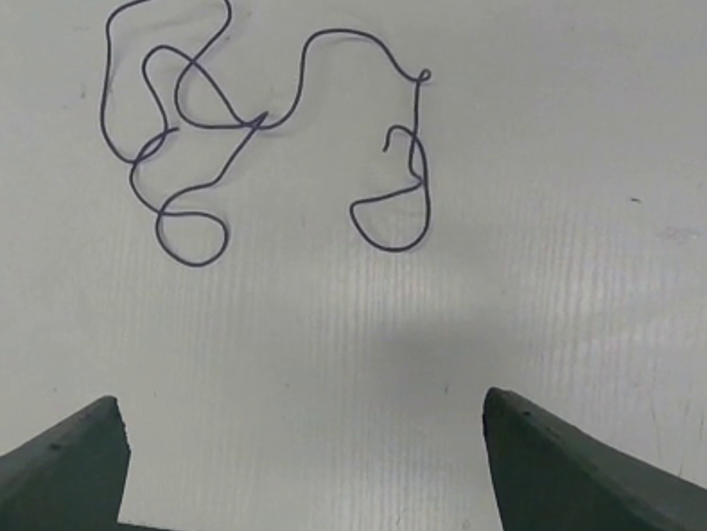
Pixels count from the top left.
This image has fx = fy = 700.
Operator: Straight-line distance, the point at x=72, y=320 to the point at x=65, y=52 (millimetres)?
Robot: Around 145 millimetres.
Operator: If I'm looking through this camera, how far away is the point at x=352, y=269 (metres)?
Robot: Around 0.348 metres.
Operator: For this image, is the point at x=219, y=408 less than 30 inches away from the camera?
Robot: Yes
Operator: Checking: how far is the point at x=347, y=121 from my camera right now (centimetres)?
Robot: Roughly 35.1 centimetres.
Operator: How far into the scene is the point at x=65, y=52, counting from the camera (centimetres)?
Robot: Its depth is about 38.0 centimetres.
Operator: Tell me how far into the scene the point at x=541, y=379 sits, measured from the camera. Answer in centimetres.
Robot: That's 33.0 centimetres.
